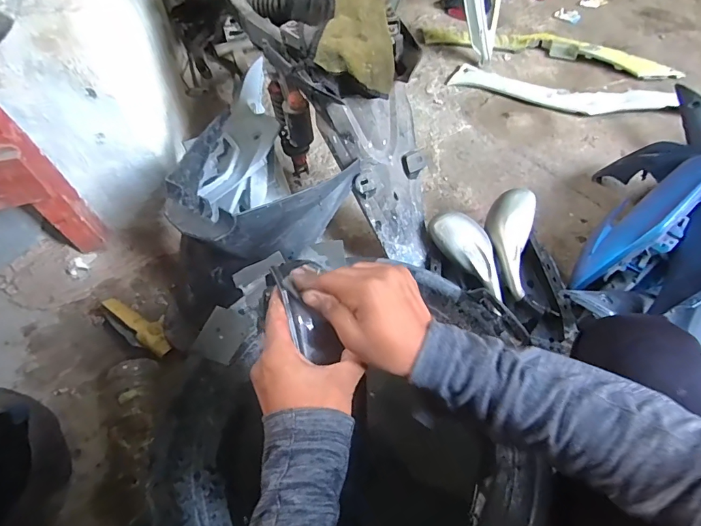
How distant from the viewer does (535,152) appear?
1.082 metres

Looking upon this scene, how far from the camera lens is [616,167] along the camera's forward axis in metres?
0.947

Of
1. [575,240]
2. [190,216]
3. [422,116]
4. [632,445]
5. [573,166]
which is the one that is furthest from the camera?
[422,116]

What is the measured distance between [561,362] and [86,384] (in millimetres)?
839

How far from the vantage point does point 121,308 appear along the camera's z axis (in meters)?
0.864

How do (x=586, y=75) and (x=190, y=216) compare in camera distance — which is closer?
(x=190, y=216)

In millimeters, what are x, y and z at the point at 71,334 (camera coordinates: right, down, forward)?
(-541, 140, 883)

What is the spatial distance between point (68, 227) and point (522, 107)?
1142 millimetres

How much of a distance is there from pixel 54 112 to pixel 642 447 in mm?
929

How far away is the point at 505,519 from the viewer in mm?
475

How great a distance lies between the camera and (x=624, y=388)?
0.302m

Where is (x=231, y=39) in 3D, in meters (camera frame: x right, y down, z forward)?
(-0.341, -0.654, 1.264)

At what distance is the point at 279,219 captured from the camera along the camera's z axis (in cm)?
71.8

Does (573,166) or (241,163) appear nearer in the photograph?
(241,163)

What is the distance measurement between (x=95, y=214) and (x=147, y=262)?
0.451 feet

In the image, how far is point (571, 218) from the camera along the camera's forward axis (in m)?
0.953

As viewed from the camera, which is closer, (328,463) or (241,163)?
(328,463)

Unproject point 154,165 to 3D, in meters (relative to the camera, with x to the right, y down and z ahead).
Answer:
(-0.386, -0.196, 0.881)

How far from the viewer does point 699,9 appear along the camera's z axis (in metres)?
1.318

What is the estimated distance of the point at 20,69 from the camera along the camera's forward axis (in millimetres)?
688

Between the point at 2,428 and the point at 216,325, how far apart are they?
457 millimetres

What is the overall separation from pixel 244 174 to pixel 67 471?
2.024 feet

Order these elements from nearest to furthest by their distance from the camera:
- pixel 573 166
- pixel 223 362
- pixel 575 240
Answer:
pixel 223 362 < pixel 575 240 < pixel 573 166
